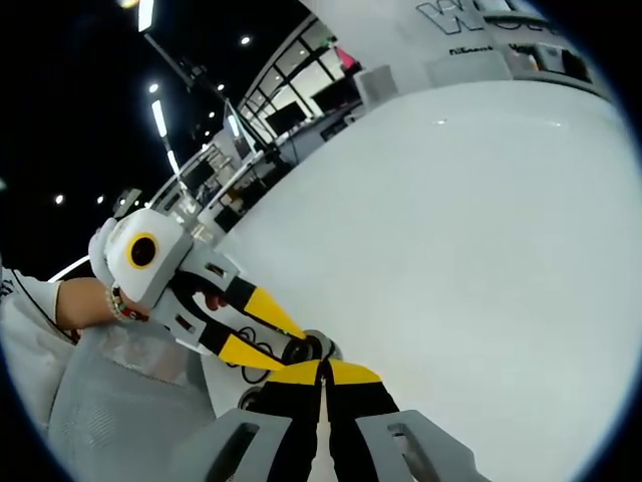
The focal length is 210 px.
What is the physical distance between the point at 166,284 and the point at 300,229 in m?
0.208

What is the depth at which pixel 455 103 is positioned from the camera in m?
0.364

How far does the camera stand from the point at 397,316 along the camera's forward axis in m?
0.136

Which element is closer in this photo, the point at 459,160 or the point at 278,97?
the point at 459,160

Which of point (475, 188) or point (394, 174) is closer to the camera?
point (475, 188)

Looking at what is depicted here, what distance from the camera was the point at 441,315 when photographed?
0.386 ft

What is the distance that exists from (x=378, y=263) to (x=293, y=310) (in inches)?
3.65

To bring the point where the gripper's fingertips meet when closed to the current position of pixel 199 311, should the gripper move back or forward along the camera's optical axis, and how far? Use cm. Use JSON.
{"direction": "forward", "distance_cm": 2.0}

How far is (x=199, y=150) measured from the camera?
421.4cm

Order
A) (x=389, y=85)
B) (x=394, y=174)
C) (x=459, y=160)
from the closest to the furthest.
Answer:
(x=459, y=160)
(x=394, y=174)
(x=389, y=85)

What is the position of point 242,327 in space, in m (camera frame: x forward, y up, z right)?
(0.228, -0.086, -0.096)

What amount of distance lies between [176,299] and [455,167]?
32.1 cm

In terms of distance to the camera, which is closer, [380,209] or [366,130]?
[380,209]

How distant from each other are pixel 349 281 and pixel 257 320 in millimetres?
86

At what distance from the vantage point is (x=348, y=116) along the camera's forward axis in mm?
1522

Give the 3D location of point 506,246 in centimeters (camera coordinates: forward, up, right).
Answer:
(11.4, 0.7, 13.5)

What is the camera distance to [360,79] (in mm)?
1097

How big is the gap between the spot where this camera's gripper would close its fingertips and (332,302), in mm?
59

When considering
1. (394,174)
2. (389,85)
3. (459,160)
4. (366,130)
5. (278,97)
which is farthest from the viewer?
(278,97)

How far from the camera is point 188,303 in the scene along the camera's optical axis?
147 millimetres

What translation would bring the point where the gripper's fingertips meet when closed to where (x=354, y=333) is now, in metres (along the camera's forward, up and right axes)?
(0.022, 0.004, 0.019)

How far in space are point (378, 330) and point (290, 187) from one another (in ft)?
1.521

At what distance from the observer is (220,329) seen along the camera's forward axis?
12.9 centimetres

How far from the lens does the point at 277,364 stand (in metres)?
0.125

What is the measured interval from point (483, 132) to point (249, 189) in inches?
146.75

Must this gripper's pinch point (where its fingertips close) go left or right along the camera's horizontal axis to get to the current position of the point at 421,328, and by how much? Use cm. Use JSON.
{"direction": "right", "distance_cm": 5.9}

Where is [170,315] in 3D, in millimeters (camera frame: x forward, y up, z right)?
(130, -48, -121)
